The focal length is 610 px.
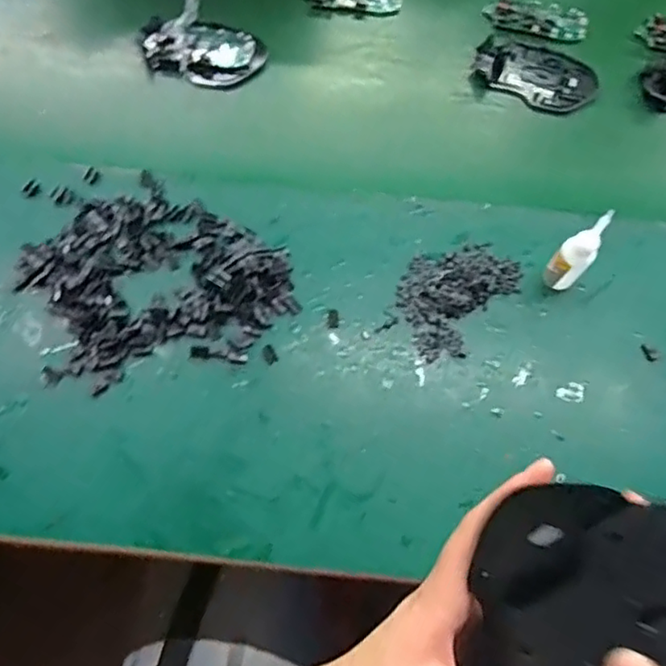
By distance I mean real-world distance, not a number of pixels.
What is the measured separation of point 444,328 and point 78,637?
0.84 meters

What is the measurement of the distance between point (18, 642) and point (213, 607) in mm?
600

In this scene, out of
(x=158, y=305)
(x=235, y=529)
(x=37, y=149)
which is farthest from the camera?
(x=37, y=149)

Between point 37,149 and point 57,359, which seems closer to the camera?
point 57,359

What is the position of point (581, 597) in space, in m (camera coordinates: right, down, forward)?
(0.104, 0.110, 0.257)

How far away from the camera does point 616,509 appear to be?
0.26 meters

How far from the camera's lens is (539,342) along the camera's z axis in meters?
0.48

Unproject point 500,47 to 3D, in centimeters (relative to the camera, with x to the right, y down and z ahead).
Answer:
(16.1, -27.4, 58.7)

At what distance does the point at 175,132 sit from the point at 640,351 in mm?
431

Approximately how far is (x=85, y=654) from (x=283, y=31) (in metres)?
0.95

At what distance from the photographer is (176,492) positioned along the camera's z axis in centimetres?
42.1

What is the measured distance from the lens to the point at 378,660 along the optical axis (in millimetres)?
286

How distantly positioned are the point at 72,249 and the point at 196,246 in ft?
0.32

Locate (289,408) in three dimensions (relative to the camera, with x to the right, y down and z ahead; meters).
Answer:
(-0.032, 0.055, 0.447)

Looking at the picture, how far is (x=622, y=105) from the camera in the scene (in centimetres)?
56.8

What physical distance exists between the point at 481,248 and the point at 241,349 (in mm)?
209

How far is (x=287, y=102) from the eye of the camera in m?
0.56

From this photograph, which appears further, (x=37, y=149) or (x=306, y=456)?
(x=37, y=149)

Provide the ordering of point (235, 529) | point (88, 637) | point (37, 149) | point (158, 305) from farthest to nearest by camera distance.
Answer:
point (88, 637) → point (37, 149) → point (158, 305) → point (235, 529)

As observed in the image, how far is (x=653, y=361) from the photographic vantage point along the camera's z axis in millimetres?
472

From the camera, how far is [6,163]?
508mm

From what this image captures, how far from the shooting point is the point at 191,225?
495mm
